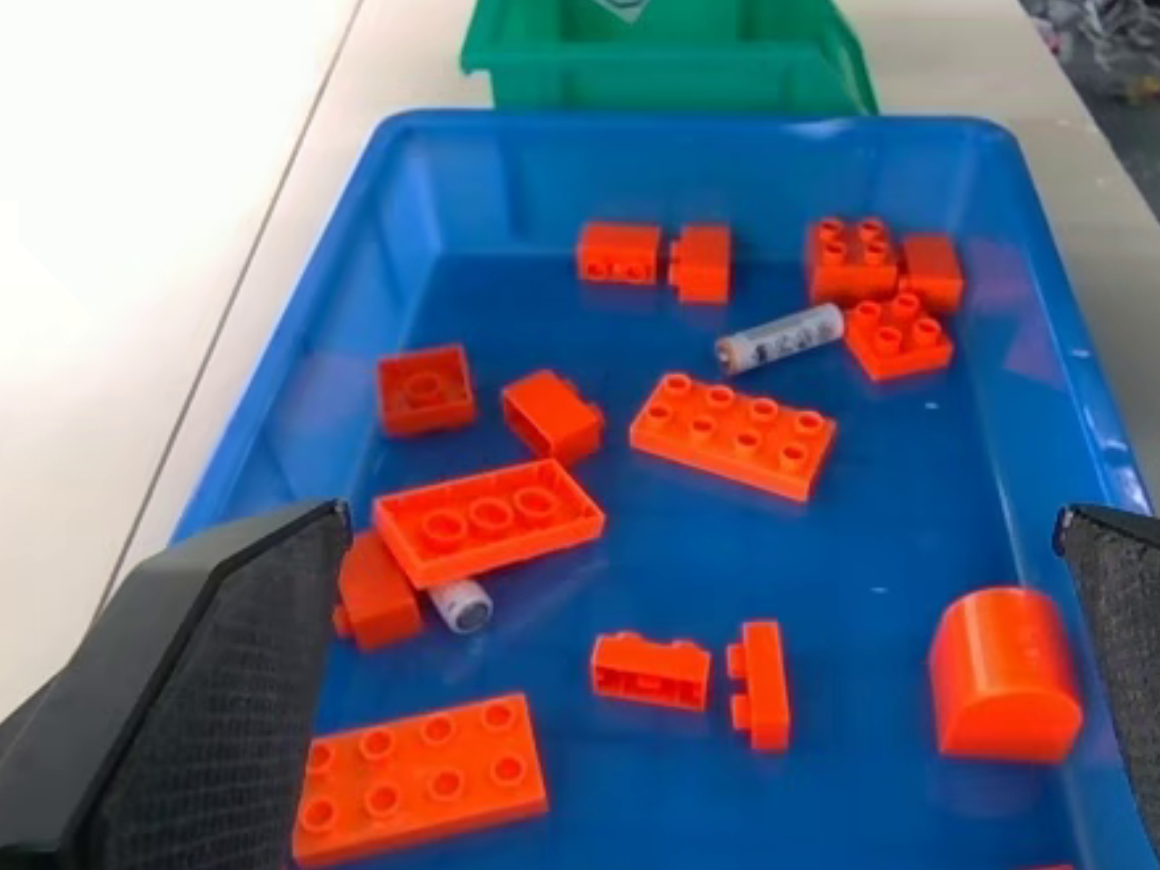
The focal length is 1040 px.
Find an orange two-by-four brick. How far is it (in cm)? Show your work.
Position in the image: (446, 771)
Opposite edges: (397, 722), (424, 841)
Span in pixels = sqrt((424 - 397)^2 + (841 - 722)^2) = 122 px
True span ≈ 2.9 cm
Distance from the camera = focal length * true span / span in pixels = 1040 * 2.9 / 122 = 24.7 cm
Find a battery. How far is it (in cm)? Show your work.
Position in the image: (810, 328)
Opposite edges: (718, 359), (843, 317)
Span in pixels = sqrt((843 - 718)^2 + (359 - 317)^2) = 132 px
True span ≈ 4.7 cm
Distance from the camera = focal length * true span / span in pixels = 1040 * 4.7 / 132 = 37.0 cm
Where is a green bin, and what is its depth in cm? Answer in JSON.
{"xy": [531, 19], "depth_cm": 48.6}
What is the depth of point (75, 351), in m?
0.388
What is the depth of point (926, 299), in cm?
37.5
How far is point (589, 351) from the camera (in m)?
0.369
